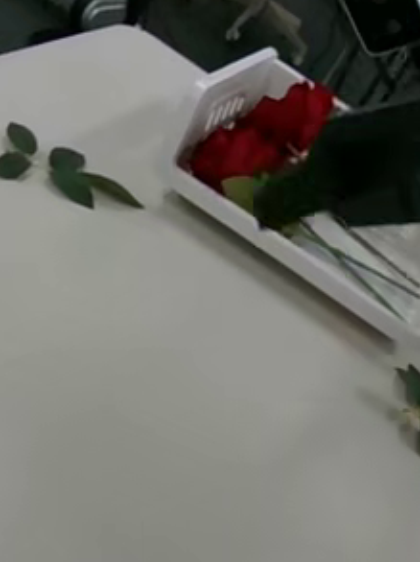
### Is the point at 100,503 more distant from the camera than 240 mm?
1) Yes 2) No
1) Yes

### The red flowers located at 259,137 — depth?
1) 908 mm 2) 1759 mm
1) 908 mm

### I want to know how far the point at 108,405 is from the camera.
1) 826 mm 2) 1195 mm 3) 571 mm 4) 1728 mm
3) 571 mm

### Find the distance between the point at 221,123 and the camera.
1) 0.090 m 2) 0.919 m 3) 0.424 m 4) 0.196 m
2) 0.919 m

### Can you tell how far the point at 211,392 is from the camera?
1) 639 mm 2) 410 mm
1) 639 mm

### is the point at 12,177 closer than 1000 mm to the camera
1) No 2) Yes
2) Yes

